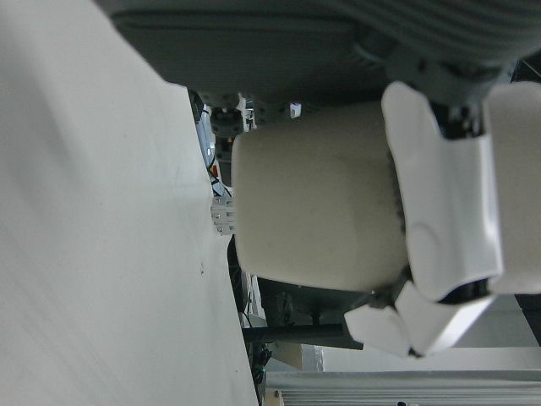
Is the spot at (170, 394) further away from the camera than the spot at (418, 63)?
1) No
2) Yes
Answer: 2
Camera-to-spot at (369, 310) range?
1) 7.2 cm
2) 10.7 cm
Answer: 2
Checking: how far is the spot at (445, 212) from the spot at (369, 310)?
1) 2.4 cm
2) 4.3 cm
Answer: 2
Give me the depth of the spot at (341, 68).
1) 8.5 cm
2) 24.1 cm
3) 5.1 cm
4) 14.3 cm
Answer: 1
Distance of the spot at (445, 212) from the lens?
1) 7.6 cm
2) 3.9 cm
Answer: 1
The spot at (515, 204) closer than 6 cm to the lens?
1) Yes
2) No
Answer: 2
